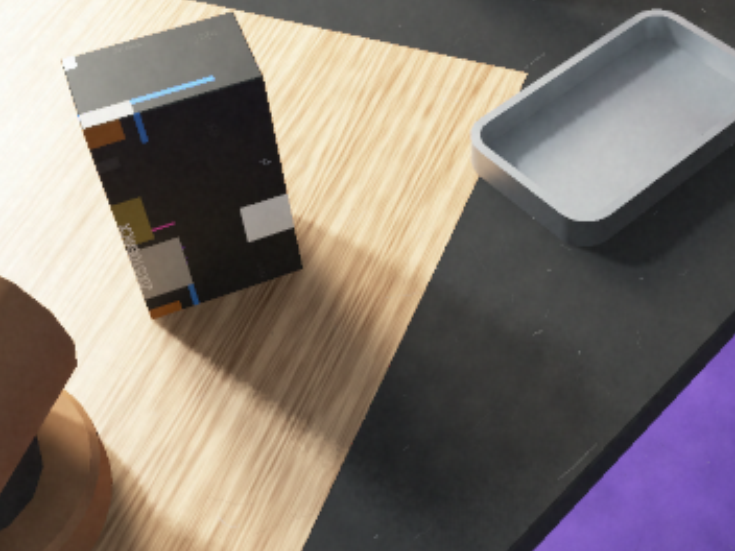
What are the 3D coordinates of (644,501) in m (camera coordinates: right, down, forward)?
(0.302, 0.247, 1.356)

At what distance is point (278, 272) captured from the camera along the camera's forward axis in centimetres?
78.4

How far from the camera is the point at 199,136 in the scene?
2.226ft

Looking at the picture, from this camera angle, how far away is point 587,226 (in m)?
0.766

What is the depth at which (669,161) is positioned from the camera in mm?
787

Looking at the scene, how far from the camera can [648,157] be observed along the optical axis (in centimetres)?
82.0

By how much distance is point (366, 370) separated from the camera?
2.425ft

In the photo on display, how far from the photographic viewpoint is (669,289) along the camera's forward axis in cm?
75.5

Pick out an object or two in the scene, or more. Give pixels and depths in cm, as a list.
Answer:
- box [186, 161]: 68.9 cm
- tray [619, 126]: 84.0 cm

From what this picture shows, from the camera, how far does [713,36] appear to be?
0.857 m

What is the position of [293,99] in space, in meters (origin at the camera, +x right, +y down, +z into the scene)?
(-0.053, -0.126, 0.890)
